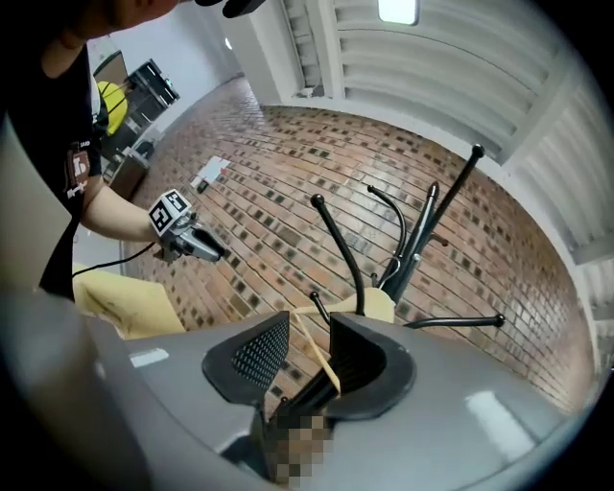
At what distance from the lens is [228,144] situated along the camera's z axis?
3.356 feet

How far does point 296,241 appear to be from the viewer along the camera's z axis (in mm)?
602

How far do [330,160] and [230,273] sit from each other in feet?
2.51

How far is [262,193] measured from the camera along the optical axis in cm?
73.1

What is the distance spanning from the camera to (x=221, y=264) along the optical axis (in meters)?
0.65

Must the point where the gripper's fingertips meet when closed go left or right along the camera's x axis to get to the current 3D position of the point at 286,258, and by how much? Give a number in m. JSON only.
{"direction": "left", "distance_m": 0.087}

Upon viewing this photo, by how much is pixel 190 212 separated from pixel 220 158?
101.2 cm

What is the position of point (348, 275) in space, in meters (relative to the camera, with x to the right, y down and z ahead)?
(0.146, 0.126, 0.517)

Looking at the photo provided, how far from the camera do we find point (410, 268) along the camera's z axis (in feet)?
0.72

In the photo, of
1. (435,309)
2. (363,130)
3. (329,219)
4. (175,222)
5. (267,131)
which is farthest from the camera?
(267,131)

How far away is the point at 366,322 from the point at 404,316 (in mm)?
506

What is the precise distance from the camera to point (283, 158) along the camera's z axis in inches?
31.14

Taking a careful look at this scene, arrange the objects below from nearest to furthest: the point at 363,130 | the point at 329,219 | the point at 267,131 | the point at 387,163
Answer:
the point at 329,219 < the point at 387,163 < the point at 363,130 < the point at 267,131

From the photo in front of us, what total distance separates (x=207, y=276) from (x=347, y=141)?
108.2 cm

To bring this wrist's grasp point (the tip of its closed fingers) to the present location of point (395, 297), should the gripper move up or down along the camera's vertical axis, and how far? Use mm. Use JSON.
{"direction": "down", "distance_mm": 42}

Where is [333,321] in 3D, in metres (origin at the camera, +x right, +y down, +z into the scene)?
(0.018, 0.059, 0.098)

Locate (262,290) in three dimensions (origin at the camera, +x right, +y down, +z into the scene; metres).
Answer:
(-0.193, 0.200, 0.564)

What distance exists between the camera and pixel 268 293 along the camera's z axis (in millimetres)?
555

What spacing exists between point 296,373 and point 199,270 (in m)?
0.69

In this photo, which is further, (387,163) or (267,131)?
(267,131)

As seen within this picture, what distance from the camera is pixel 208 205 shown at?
2.639 ft

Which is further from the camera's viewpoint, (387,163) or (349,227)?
(387,163)

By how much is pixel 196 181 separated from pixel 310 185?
983 millimetres

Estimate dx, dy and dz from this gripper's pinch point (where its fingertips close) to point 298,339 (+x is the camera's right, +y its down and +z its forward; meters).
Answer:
(-0.031, 0.312, 0.369)

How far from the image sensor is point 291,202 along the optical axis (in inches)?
26.48

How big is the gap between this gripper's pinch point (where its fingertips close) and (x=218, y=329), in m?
0.06

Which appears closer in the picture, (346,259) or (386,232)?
(346,259)
